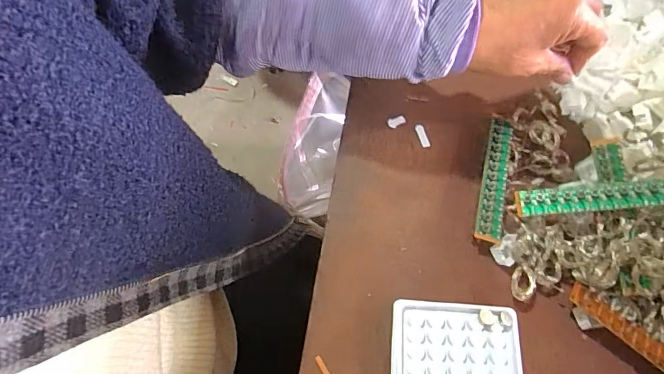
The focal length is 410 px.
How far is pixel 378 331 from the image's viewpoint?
322 mm

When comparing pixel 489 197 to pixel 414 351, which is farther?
pixel 489 197

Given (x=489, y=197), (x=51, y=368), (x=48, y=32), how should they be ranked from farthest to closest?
(x=489, y=197), (x=51, y=368), (x=48, y=32)

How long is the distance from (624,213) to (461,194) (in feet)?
0.423

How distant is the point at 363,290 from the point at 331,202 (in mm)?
80

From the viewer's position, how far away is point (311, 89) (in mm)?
846

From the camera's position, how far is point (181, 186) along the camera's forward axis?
264 mm

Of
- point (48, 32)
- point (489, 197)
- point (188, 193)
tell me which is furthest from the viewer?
point (489, 197)

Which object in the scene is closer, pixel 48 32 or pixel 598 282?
pixel 48 32

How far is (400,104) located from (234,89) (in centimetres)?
94.2

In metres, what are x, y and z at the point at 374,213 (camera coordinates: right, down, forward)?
(0.038, 0.023, 0.356)

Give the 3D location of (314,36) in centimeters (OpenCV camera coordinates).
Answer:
(-1.3, -10.9, 29.3)

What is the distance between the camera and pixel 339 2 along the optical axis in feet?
0.907

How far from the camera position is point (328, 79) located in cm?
85.1

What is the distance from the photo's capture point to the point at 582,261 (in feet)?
1.072

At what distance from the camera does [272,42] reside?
300mm

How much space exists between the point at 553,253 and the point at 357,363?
18.7cm

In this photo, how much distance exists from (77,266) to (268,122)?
40.47 inches

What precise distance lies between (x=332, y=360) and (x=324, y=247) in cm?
8.9

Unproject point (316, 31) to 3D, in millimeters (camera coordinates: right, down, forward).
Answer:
(-11, -111, 290)

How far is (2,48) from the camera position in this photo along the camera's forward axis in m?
0.167

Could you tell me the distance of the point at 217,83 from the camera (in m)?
1.233

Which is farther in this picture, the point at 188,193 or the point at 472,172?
the point at 472,172
